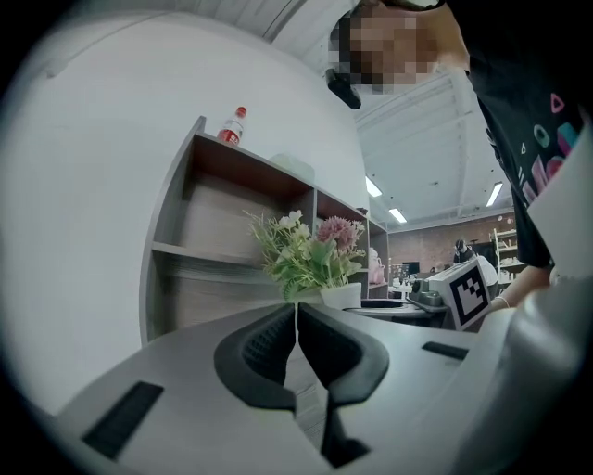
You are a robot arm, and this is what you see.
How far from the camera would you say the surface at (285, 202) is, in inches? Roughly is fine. around 17 in
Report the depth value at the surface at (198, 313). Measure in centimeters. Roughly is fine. around 24 cm
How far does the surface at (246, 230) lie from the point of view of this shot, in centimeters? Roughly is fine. around 34 cm
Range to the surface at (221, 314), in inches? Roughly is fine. around 11 in
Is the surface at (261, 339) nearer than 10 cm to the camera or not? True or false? true
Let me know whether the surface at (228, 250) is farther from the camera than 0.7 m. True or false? false
